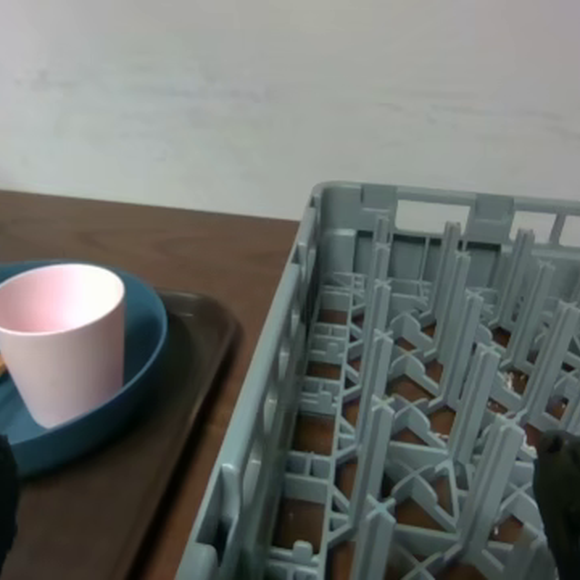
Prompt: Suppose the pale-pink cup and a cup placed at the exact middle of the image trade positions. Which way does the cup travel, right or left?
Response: left

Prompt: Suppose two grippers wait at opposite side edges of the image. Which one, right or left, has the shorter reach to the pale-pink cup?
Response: left

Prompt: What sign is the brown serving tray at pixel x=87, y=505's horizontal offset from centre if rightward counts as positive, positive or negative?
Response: negative

